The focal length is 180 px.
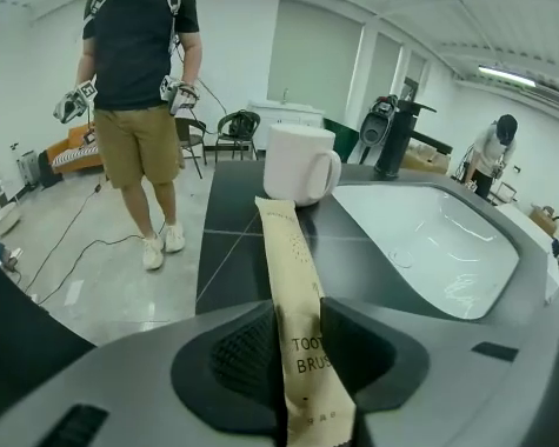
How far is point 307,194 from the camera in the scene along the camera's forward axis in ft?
0.700

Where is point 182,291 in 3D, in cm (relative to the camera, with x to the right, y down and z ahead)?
(-53.6, 37.6, 89.6)

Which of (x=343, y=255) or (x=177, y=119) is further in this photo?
(x=177, y=119)

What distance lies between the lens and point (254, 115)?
1.943 m

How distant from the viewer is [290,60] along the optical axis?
2.085 meters

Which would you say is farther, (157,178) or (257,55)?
(257,55)

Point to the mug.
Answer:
(299,166)

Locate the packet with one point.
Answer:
(288, 272)

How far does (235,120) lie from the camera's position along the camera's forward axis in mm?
1978

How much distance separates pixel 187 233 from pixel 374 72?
12.942 ft

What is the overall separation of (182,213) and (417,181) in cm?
153.4

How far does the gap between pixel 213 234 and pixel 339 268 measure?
0.127m

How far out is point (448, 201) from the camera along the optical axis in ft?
1.242

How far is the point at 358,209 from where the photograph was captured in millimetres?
312

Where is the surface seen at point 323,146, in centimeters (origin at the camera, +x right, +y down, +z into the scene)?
(4.8, -8.6, 18.3)

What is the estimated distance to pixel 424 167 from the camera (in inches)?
84.47

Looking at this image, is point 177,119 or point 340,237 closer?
point 340,237

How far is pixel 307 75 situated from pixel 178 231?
290.8 cm

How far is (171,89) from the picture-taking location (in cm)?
52.6
